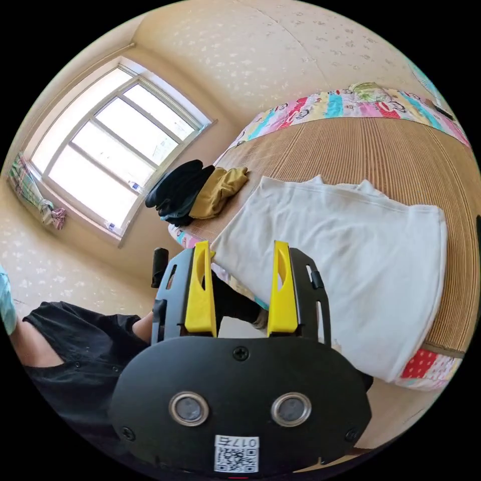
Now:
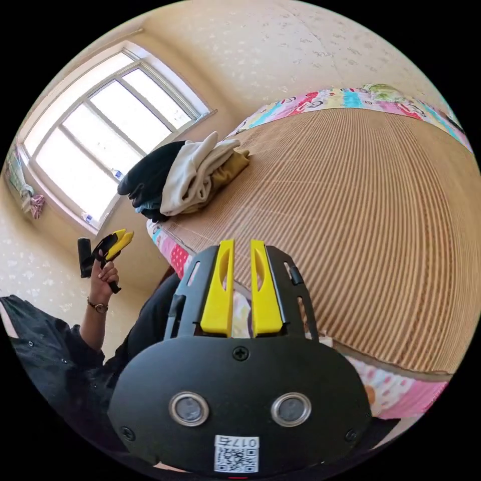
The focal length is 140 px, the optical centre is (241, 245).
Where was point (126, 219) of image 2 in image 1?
[145, 225]
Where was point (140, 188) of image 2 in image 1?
[167, 201]
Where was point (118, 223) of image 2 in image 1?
[139, 229]
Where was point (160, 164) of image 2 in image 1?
[181, 179]
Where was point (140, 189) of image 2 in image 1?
[167, 202]
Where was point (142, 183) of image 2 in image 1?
[168, 197]
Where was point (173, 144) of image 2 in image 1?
[188, 163]
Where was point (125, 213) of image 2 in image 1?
[144, 219]
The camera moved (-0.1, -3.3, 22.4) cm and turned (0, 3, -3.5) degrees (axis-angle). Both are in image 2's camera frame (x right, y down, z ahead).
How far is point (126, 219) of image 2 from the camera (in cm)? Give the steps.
In image 1: (145, 225)
Lens distortion: too large to triangulate
Estimated depth ≈ 134.3 cm
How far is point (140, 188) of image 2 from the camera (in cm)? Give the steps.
In image 1: (167, 201)
Lens distortion: too large to triangulate
Estimated depth ≈ 58.0 cm
